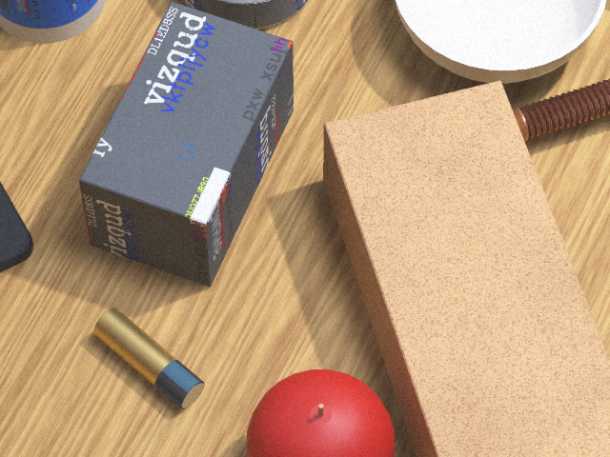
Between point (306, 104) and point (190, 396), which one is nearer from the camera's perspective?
point (190, 396)

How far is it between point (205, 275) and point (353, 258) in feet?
0.263

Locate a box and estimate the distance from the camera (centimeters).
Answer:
(189,143), 120.0 centimeters

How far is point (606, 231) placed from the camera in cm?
125.5

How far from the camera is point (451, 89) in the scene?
130.1 centimetres

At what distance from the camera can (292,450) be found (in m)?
1.122

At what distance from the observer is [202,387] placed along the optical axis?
120.0 cm

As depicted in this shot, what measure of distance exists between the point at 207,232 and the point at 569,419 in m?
0.211

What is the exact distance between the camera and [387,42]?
1317 millimetres

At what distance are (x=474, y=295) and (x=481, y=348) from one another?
30mm

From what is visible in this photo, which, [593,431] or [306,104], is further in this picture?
[306,104]

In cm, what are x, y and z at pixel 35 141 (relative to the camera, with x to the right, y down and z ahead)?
(-15.1, -4.9, 128.4)

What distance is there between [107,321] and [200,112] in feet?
0.396

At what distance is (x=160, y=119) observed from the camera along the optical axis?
3.960 feet

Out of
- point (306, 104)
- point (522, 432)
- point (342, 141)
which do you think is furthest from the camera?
point (306, 104)

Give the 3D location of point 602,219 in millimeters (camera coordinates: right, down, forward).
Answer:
(164, -5, 1259)

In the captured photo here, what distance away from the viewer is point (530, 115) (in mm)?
1261

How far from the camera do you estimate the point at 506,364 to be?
1.149 m
